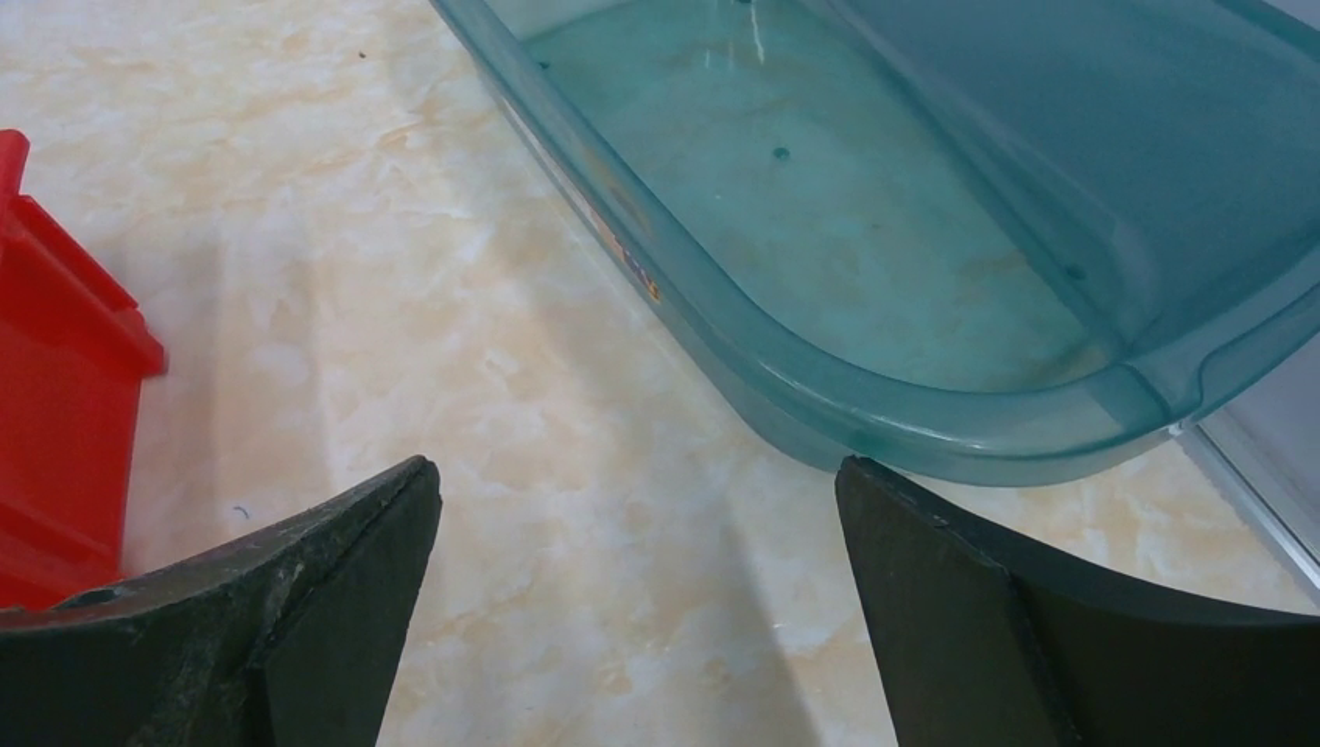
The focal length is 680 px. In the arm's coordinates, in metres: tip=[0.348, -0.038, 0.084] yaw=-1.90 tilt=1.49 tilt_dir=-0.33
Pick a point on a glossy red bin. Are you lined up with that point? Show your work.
Glossy red bin: at (80, 349)
Spot straight below the gripper: (645, 577)
Offset right in the image ≈ -0.175 m
Offset up in the image ≈ 0.058 m
Image right, in the arm's axes = (cos(yaw), sin(yaw)) = (cos(-1.90), sin(-1.90)) = (-0.323, -0.946)
Image up, in the arm's axes = (-sin(yaw), cos(yaw)) = (0.946, -0.323)
Move = offset right · image right + offset up · image up = -0.175 · (-0.323, -0.946) + 0.058 · (0.946, -0.323) = (0.111, 0.147) m
Target = tip + move = (0.348, -0.038) + (0.111, 0.147) = (0.459, 0.109) m
Length of the move = √(0.111² + 0.147²) = 0.184 m
Lined up (within 0.02 m)? 0.184 ≥ 0.02, so no
